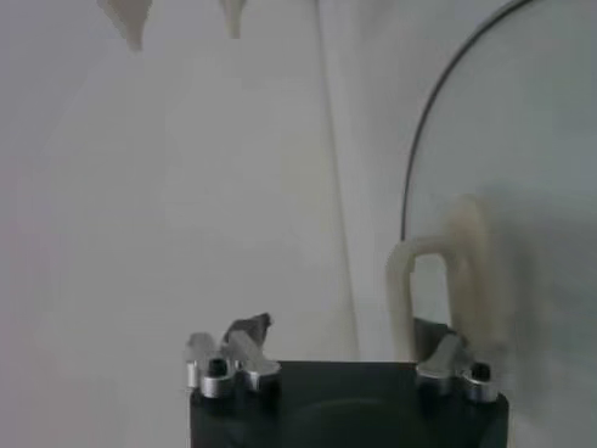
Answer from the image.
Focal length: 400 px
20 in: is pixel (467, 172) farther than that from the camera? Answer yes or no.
No

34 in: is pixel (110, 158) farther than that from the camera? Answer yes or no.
No

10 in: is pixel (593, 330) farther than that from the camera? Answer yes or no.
No

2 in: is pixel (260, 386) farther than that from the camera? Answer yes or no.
Yes

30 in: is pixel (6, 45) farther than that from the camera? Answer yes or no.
No

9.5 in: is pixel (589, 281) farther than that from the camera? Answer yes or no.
No

